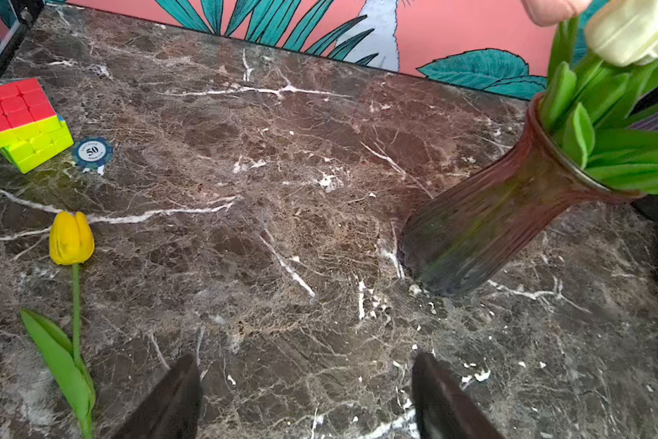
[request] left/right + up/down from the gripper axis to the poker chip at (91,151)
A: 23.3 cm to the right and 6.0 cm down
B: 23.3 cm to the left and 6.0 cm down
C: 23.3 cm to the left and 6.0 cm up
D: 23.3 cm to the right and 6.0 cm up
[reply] B
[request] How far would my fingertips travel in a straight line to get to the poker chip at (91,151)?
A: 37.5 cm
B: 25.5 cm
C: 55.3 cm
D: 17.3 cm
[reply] A
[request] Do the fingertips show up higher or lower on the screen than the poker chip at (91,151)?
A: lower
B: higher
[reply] A
